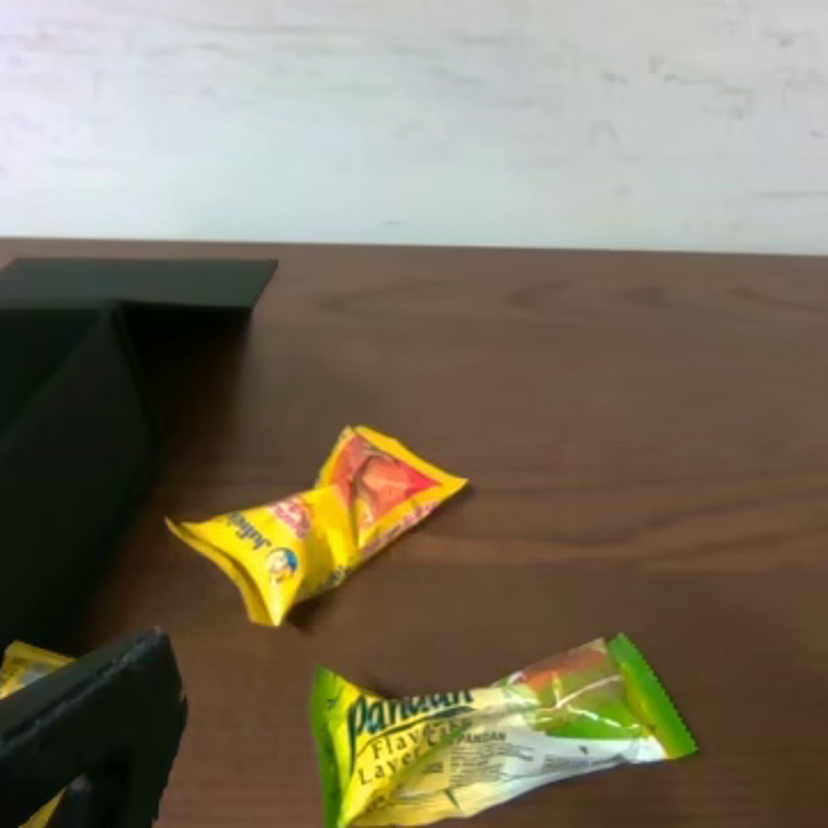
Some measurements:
Are you pointing at the green packet at x=440, y=755 closely enough that the miss is under 5.1 cm? Return a boolean.
False

How far am I from the yellow packet at x=288, y=543, measured at the fingertips? Answer in cm. Digits only.
21.6

Going 5.5 cm along the direction the fingers point: short of the green packet at x=440, y=755 still? Return a boolean.
True

